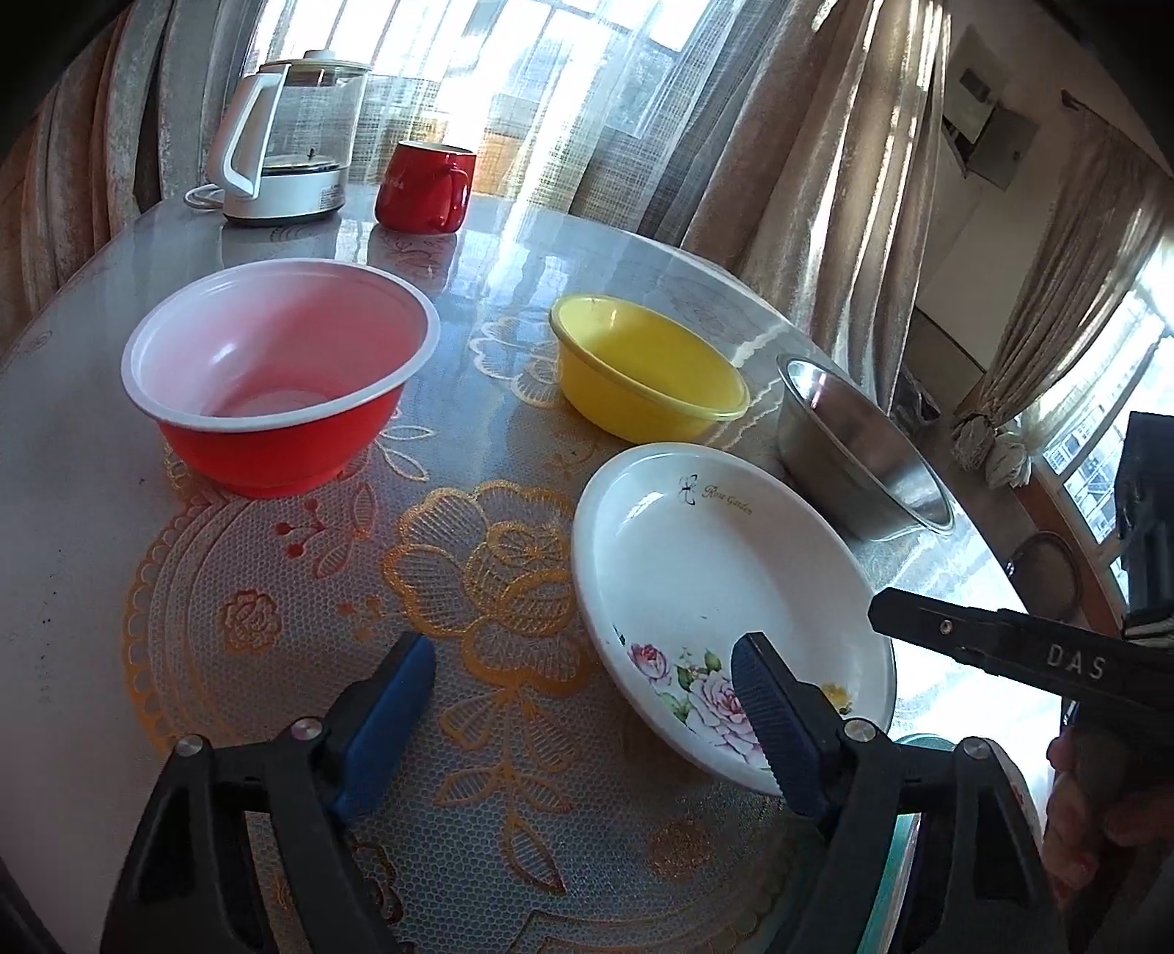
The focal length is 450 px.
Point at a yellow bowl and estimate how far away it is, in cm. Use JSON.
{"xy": [613, 382], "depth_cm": 19.1}
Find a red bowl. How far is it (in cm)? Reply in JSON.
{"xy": [271, 369], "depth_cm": 15.5}
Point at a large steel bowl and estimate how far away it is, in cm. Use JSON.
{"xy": [845, 455], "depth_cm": 21.9}
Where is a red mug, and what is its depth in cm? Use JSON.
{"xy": [425, 187], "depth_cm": 29.6}
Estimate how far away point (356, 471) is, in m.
0.15
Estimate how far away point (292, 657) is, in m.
0.10
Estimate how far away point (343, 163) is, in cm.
28.9
